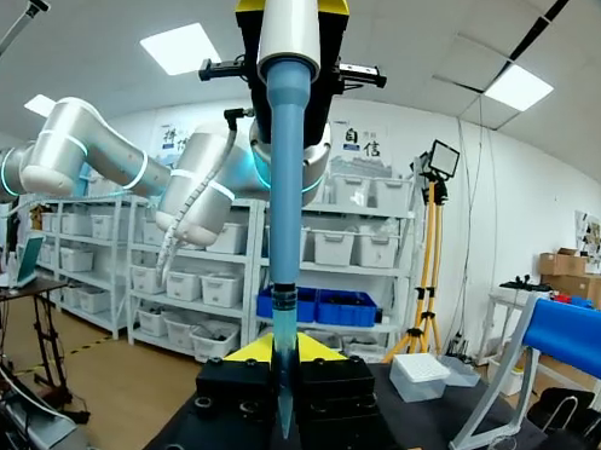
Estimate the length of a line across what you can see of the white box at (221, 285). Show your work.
True span ≈ 25.7 cm
Edge pixels: (221, 273), (221, 306)
Span in the image = 306 - 273 = 33 px
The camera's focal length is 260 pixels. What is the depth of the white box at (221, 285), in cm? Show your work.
Distance from the camera = focal length × true span / span in the image = 260 × 25.7 / 33 = 202.5 cm
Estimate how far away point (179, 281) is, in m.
1.909
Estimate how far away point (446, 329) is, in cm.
212.2
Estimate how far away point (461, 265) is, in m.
2.132
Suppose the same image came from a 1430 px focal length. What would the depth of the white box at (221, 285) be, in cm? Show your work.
Distance from the camera = focal length × true span / span in the image = 1430 × 25.7 / 33 = 1113.7 cm
